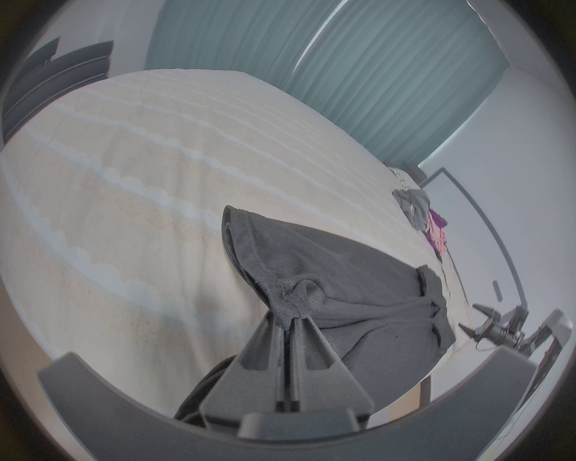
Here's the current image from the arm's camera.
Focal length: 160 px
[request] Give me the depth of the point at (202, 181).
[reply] 14.2 centimetres
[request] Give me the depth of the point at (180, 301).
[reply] 8.4 centimetres
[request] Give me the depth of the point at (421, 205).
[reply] 51.9 centimetres
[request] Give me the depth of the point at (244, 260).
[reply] 11.1 centimetres
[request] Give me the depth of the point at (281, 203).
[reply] 18.7 centimetres
